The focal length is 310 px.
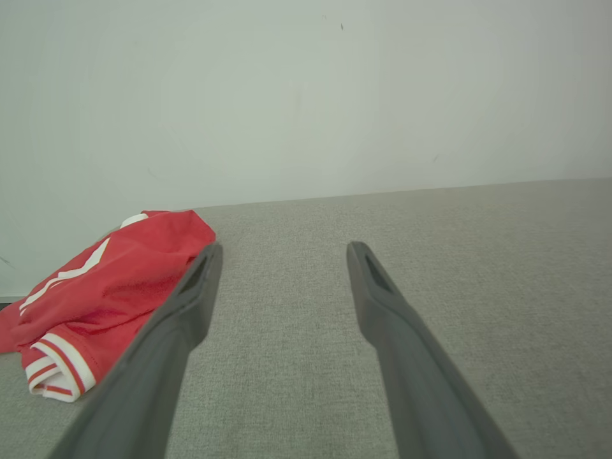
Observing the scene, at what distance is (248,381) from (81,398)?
126 mm

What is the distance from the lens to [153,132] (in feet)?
1.98

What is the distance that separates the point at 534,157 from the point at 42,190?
1.06 metres

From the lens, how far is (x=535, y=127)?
63.4 cm

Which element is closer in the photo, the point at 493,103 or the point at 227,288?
the point at 227,288

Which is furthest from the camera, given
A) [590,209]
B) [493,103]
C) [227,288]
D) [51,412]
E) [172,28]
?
[493,103]

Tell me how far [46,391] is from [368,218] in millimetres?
369

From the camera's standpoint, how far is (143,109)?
1.916 ft

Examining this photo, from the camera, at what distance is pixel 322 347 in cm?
23.9

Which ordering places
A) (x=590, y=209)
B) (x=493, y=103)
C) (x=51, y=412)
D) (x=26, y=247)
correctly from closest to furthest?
(x=51, y=412) < (x=590, y=209) < (x=493, y=103) < (x=26, y=247)

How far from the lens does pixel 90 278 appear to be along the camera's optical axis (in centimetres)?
23.2

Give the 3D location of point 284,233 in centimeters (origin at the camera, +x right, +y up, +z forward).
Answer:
(-2.8, -0.5, 38.7)

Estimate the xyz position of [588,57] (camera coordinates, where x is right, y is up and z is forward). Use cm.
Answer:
(51.1, 31.2, 58.3)

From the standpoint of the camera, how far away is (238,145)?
2.040 ft

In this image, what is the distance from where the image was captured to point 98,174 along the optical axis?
0.64 m

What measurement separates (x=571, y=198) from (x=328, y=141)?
391 millimetres

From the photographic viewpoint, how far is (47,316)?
0.23 meters

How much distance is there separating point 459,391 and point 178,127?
0.65 meters

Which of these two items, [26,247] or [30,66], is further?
[26,247]

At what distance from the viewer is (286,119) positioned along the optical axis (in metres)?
0.60

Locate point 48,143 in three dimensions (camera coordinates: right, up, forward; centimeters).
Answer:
(-54.2, 18.4, 60.2)

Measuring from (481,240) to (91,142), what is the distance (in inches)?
28.02

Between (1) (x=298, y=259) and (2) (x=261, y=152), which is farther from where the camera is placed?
(2) (x=261, y=152)
